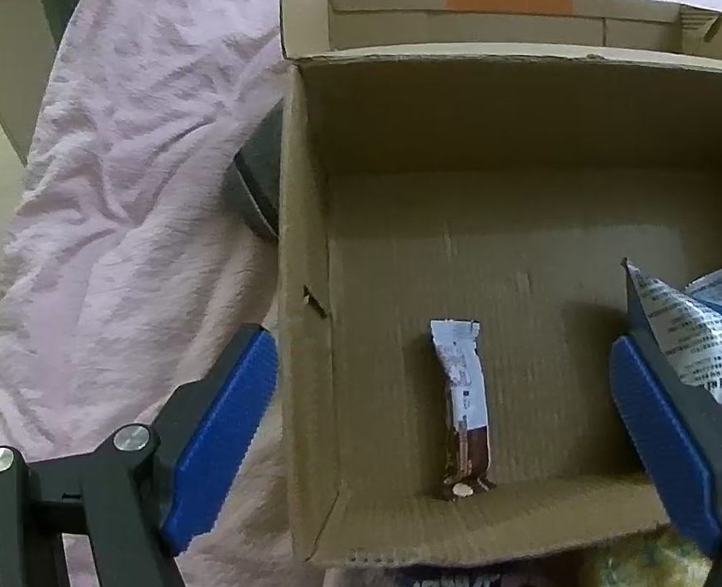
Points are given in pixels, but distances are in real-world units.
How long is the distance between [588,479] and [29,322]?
327 mm

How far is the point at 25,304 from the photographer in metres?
0.28

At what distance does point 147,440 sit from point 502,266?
219 millimetres

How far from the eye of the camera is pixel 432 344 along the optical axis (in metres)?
0.26

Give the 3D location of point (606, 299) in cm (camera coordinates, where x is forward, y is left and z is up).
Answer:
(25.8, -13.2, -0.7)

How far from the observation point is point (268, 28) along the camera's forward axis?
1.327 feet

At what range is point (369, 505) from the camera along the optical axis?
0.728 ft

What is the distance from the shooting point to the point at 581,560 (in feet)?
0.58

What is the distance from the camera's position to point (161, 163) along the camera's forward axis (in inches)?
13.53

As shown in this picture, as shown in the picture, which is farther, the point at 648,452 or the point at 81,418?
the point at 81,418

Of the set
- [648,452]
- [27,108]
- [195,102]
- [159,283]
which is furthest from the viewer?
[27,108]

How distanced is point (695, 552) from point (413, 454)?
13.8cm

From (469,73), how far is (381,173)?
97 mm

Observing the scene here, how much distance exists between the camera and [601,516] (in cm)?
16.5

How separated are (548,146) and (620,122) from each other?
4.1 cm

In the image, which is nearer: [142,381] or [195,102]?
[142,381]

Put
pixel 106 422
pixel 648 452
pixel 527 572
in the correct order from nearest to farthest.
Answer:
pixel 648 452 < pixel 527 572 < pixel 106 422

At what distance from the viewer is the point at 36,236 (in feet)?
0.97

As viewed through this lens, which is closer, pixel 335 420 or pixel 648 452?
pixel 648 452

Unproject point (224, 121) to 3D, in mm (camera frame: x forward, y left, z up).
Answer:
(366, 107, 126)

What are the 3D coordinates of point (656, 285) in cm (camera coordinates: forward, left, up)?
(21.5, -13.8, -0.1)

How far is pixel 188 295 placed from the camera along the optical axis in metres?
0.29

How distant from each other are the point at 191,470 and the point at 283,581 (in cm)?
16.9
